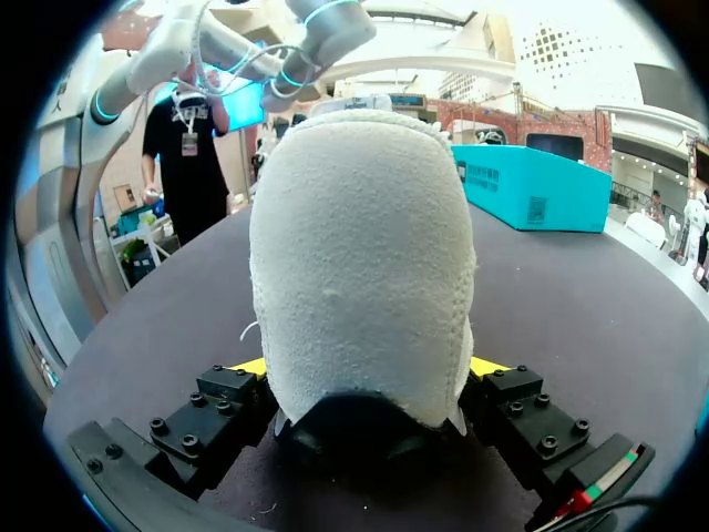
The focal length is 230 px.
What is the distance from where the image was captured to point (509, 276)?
212 millimetres

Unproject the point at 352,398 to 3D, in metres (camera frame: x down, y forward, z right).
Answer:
(0.033, 0.054, -0.005)

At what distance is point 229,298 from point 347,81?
25.462 ft

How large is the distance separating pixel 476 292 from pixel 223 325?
22.5 cm

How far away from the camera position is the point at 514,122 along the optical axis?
4.324 m

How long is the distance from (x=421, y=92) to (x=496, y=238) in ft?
24.017

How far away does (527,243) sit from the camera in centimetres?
28.6

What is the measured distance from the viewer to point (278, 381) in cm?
6.2

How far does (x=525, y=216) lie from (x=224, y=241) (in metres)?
0.536

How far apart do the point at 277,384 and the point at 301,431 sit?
1.7cm

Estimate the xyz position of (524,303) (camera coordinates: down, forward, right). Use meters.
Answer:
(0.027, 0.172, 0.135)

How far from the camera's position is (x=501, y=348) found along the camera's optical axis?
133 mm

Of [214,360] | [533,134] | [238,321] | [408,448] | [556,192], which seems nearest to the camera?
[408,448]

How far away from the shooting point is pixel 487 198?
41.4 centimetres

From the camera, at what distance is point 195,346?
0.470ft

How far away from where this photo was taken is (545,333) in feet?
0.449

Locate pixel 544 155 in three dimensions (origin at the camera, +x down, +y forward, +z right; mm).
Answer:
(-189, 265, 281)

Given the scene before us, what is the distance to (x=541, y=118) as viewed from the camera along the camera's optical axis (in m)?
3.759

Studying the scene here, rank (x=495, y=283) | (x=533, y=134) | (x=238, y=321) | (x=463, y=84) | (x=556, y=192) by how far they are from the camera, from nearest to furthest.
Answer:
(x=238, y=321) → (x=495, y=283) → (x=556, y=192) → (x=533, y=134) → (x=463, y=84)

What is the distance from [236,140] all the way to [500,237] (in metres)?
4.078

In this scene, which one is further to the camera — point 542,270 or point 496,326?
point 542,270

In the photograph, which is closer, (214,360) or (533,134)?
(214,360)

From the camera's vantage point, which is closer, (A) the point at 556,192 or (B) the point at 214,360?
(B) the point at 214,360
